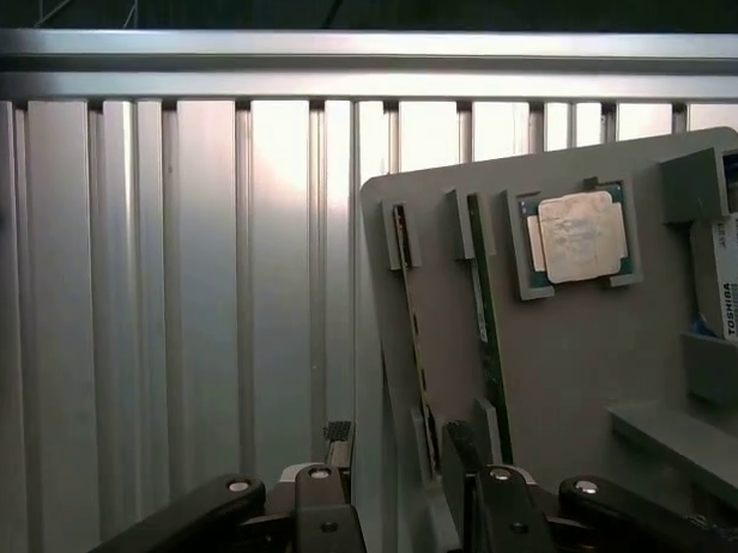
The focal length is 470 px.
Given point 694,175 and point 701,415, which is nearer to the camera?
point 694,175

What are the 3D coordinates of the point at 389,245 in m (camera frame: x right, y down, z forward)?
(0.010, -0.015, 0.229)

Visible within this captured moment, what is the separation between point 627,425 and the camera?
240 mm

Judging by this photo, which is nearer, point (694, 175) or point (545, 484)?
point (694, 175)

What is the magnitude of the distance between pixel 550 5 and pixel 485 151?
1051mm

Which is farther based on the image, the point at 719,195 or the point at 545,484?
the point at 545,484

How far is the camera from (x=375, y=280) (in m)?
0.252

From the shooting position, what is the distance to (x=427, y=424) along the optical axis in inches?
9.21

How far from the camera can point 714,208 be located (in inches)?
8.60

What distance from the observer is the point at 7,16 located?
1.061 m

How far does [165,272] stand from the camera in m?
0.254

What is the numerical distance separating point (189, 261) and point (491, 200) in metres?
0.164

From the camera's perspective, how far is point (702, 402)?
255mm

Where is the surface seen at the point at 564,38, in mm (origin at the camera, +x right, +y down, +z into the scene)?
(107, -130, 255)

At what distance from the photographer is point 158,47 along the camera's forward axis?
249mm

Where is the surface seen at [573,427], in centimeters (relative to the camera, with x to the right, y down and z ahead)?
(11.1, 8.2, 25.4)

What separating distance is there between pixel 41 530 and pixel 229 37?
0.287 metres

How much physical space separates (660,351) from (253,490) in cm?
24.3

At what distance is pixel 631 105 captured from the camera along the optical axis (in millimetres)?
258

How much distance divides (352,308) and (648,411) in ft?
0.546

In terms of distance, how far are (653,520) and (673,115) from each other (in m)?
0.251
